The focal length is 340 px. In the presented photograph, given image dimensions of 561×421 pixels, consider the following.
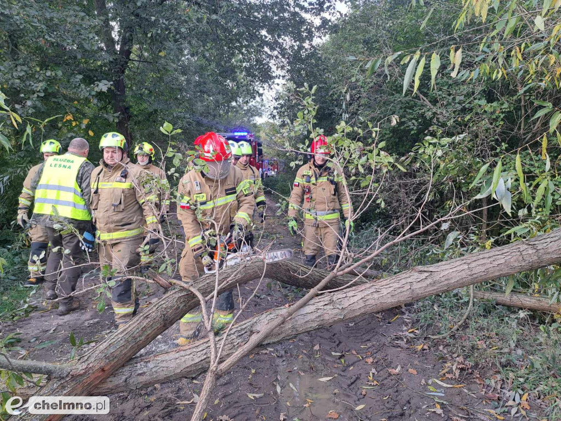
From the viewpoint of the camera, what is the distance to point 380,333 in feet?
12.7

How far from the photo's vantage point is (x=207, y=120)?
1180cm

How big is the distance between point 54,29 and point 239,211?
14.1 ft

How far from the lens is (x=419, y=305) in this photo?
163 inches

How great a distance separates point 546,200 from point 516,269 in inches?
22.9

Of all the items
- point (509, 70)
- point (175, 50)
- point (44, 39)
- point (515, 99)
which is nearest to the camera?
point (509, 70)

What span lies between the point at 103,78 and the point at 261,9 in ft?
12.2

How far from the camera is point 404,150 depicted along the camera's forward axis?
6.17 metres

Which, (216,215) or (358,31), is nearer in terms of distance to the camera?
(216,215)

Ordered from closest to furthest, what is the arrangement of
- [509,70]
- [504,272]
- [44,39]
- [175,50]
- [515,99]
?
1. [504,272]
2. [509,70]
3. [515,99]
4. [44,39]
5. [175,50]

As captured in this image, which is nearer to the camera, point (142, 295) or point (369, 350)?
point (369, 350)

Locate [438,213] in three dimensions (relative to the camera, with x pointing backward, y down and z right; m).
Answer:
(-5.44, 0.05, 2.52)

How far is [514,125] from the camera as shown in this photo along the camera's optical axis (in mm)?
4570

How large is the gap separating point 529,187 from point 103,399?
4367 mm

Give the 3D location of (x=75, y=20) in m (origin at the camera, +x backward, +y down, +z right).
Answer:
(-5.16, -2.88, -3.11)

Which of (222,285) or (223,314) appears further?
(223,314)

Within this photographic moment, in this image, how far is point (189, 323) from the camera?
3.37 m

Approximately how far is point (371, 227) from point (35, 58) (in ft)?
20.5

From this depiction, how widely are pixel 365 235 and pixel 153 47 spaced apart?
556 centimetres

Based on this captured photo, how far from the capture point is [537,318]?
342 cm

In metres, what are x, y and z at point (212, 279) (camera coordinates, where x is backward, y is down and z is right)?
(-2.95, 0.60, -0.59)

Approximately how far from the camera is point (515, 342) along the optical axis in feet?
10.4

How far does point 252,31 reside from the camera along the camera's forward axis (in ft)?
23.9
